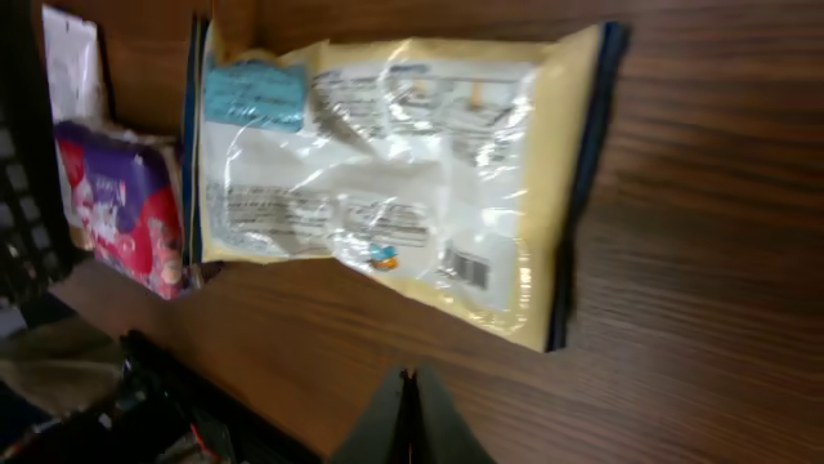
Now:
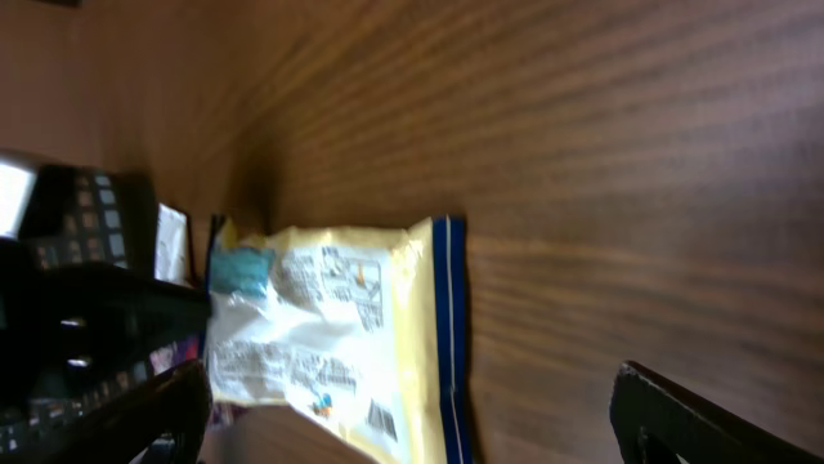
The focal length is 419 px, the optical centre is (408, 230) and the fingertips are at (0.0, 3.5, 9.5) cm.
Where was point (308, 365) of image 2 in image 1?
[366, 213]
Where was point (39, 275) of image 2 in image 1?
out of view
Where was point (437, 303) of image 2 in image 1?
[584, 134]
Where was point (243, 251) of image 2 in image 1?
[260, 67]
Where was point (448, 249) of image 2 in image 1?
[605, 69]
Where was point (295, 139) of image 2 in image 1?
out of view
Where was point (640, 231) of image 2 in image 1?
out of view
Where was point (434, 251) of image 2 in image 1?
[596, 69]
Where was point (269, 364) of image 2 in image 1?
[303, 213]
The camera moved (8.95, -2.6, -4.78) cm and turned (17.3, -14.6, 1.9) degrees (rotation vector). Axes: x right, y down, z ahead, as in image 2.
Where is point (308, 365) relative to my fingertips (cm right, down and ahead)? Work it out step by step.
Match in image 1: (366, 213)
Lens distortion: small
Without the rotation = (366, 213) rotated by (-17.3, 14.6, -1.9) degrees = (476, 343)
Disparity in x = 476 - 308 = 168 px
Pixels from centre = 476 - 408 = 68 px
Depth = (focal length × move right - pixels from centre × move ahead) / disparity = (419 × 8.95 - 68 × (-4.78)) / 168 = (3750.05 - (-325.04)) / 168 = 4075.09 / 168 = 24.3 cm
Right of the camera = (x - centre x) × depth / focal length = (308 - 408) × 24.3 / 419 = -5.8 cm
Down from the camera = (y - centre y) × depth / focal length = (365 - 230) × 24.3 / 419 = 7.8 cm
Offset = (right, down, depth) - fingertips = (-5.8, 7.8, 24.3) - (0.0, 3.5, 9.5) = (-5.8, 4.3, 14.8) cm
Between the fingers? no
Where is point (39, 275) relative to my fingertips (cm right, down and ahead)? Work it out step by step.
Match in image 1: out of view, so can't triangulate
Depth ≈ 20.5 cm
Right of the camera ≈ -18.3 cm
Down from the camera ≈ 2.2 cm
Offset = (right, down, depth) - fingertips = (-18.3, 2.2, 20.5) - (0.0, 3.5, 9.5) = (-18.3, -1.3, 11.0) cm
Between the fingers? no
